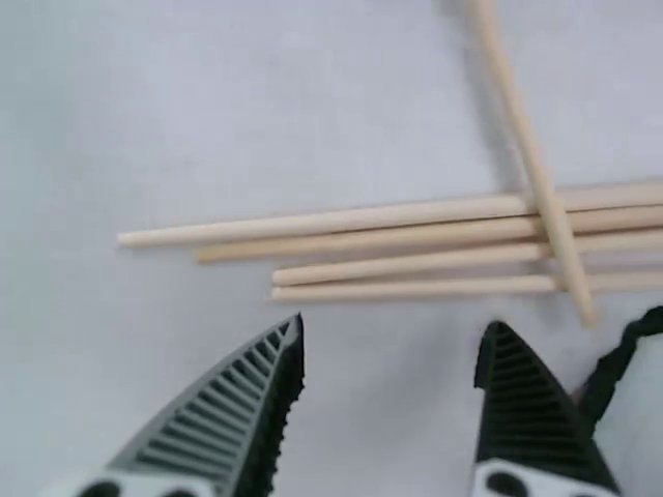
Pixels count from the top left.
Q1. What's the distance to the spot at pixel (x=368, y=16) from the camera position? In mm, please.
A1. 119 millimeters

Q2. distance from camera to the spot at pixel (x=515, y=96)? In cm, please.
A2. 11.9 centimeters

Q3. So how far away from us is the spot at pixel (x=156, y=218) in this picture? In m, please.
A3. 0.150 meters

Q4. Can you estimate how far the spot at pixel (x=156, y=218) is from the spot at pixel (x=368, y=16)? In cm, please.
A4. 8.8 centimeters

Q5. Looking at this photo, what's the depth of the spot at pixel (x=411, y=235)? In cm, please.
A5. 13.6 centimeters

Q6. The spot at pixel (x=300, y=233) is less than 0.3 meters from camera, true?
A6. yes

